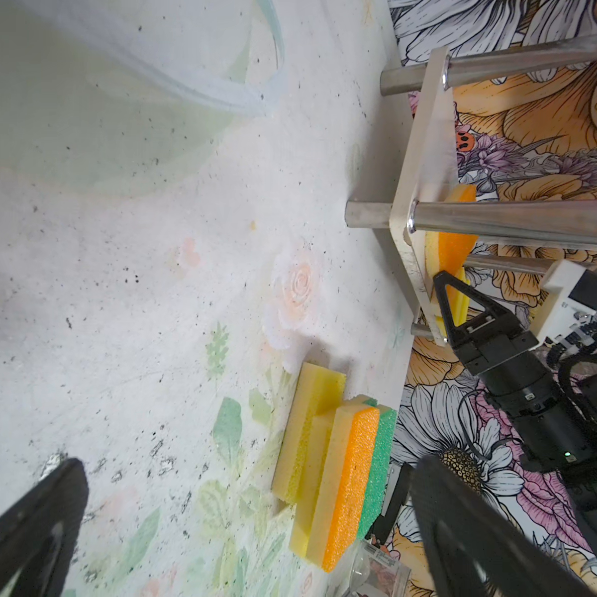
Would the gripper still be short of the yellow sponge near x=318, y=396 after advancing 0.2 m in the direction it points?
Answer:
no
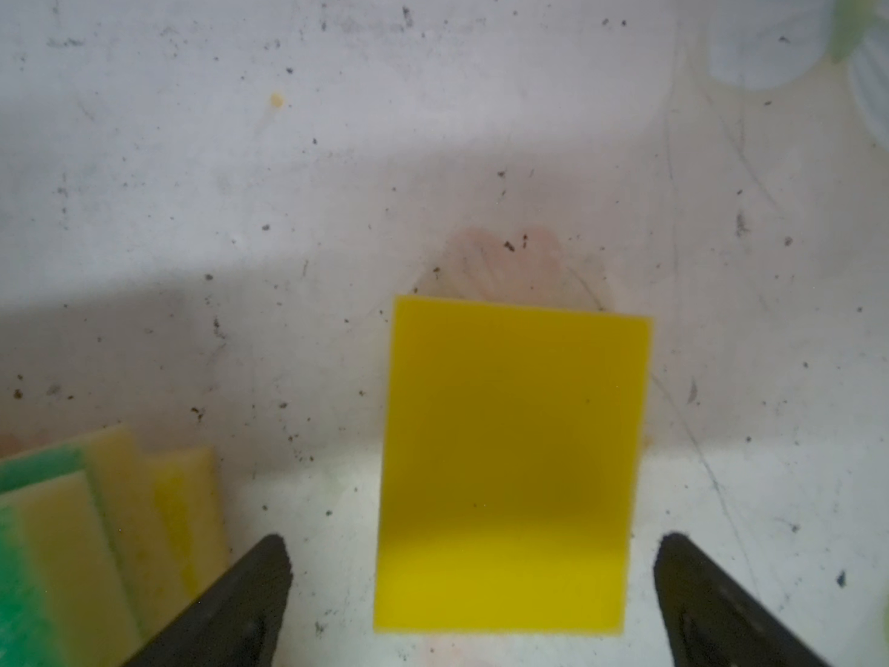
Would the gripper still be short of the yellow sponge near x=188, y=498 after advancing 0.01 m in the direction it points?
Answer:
yes
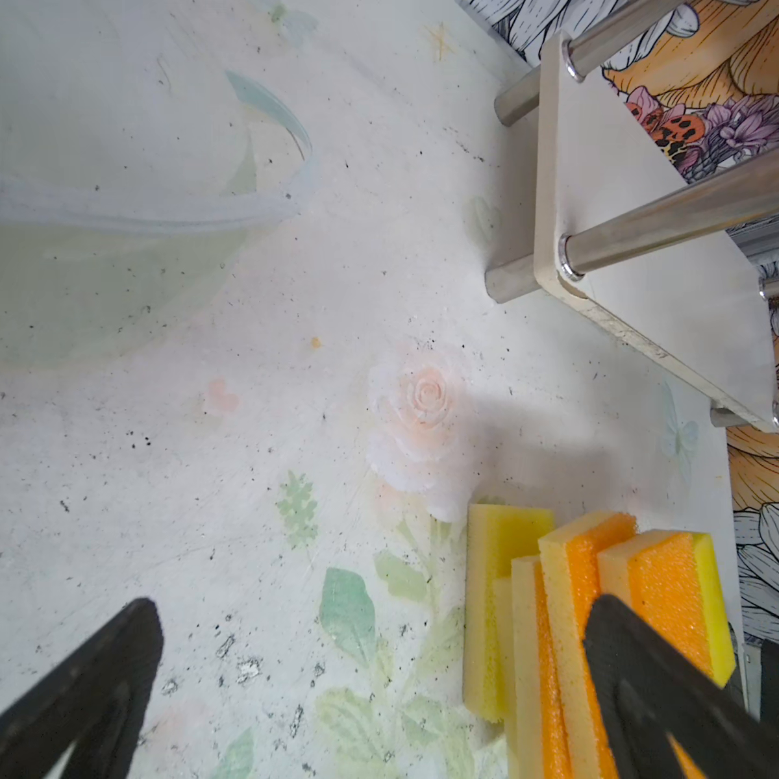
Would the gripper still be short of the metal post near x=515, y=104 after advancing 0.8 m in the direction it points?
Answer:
no
